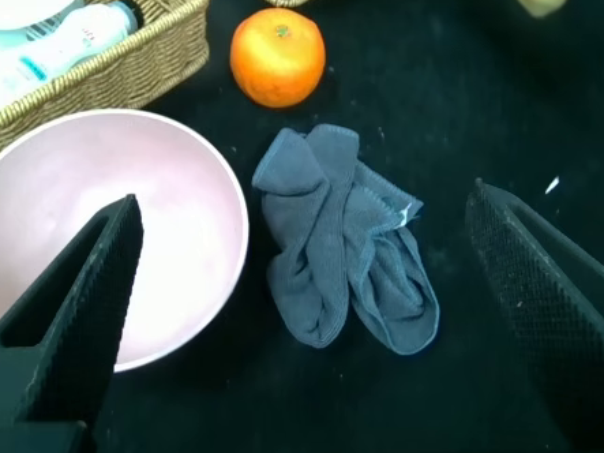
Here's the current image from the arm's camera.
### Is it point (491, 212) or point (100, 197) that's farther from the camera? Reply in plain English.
Of point (491, 212) and point (100, 197), the one sitting further away is point (100, 197).

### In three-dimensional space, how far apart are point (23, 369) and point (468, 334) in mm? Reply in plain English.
Taking depth into account, point (23, 369) and point (468, 334) are 292 millimetres apart.

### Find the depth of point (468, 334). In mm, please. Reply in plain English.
The range from the camera to point (468, 334) is 308 millimetres.

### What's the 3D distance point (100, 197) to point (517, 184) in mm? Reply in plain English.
Measured point to point, point (100, 197) and point (517, 184) are 317 millimetres apart.

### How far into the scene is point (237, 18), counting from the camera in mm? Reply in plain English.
The distance between the camera and point (237, 18) comes out to 379 millimetres.

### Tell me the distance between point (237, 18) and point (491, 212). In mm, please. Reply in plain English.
Point (491, 212) lies at a distance from point (237, 18) of about 340 millimetres.

